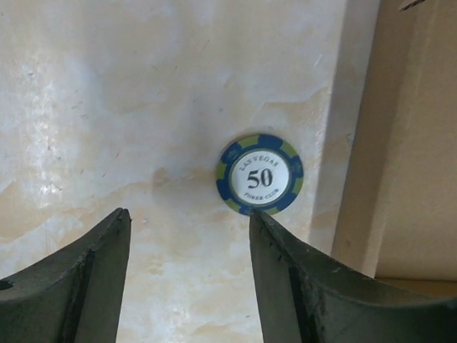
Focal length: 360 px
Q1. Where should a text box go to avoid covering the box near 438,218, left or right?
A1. left

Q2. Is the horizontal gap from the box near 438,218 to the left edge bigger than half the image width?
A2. yes

